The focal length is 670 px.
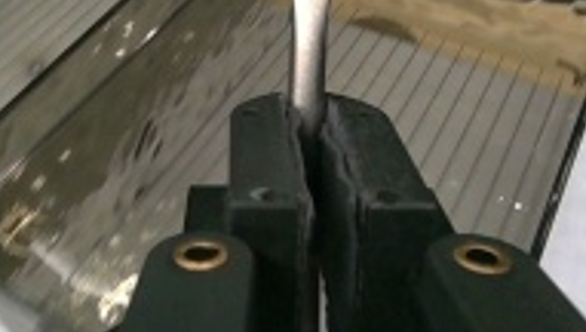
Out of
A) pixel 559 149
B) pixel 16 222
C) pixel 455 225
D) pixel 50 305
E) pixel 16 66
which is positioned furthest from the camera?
pixel 16 66

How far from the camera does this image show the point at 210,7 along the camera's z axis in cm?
28.2

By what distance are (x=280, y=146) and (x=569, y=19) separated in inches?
11.21

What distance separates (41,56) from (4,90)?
0.094ft

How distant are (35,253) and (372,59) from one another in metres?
0.193

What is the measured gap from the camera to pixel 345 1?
37.2 centimetres

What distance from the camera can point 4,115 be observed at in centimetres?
22.1

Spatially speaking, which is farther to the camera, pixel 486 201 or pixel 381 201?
pixel 486 201

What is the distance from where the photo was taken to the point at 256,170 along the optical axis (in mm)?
81

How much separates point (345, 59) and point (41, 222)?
0.591 feet

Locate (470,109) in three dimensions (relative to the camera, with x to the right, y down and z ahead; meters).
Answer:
(0.085, -0.028, 0.327)

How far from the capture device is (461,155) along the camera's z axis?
12.19 inches

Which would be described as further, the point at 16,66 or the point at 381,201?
the point at 16,66

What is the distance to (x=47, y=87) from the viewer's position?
236 mm

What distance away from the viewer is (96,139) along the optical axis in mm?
242

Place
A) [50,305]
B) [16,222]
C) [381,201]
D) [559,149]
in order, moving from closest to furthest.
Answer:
[381,201]
[16,222]
[50,305]
[559,149]

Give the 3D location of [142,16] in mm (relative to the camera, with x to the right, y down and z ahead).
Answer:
(-64, -63, 275)

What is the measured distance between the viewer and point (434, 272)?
7.0 cm

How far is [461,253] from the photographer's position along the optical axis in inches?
2.86

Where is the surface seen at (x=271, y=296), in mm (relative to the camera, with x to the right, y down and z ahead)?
(-3, 14, 76)

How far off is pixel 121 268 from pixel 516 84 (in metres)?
0.208

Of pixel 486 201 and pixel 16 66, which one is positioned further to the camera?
pixel 16 66
